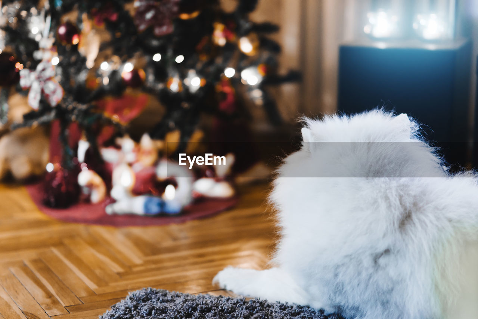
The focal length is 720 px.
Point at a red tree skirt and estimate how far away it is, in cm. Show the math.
Position in the image: (126, 220)
Edge pixels: (39, 209), (234, 204)
Size in the image = sqrt((234 - 39)^2 + (209 - 204)^2) = 195 px
True size ≈ 58.5 cm
Distance = focal length * true size / size in the image = 720 * 58.5 / 195 = 216.0 cm
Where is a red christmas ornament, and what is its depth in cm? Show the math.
Position in the image: (61, 187)
Edge pixels: (53, 207), (75, 167)
Size in the image = sqrt((75 - 53)^2 + (207 - 167)^2) = 46 px
True size ≈ 13.8 cm
Distance = focal length * true size / size in the image = 720 * 13.8 / 46 = 216.0 cm
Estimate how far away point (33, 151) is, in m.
2.418
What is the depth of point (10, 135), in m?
2.397
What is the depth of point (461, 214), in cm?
144.3
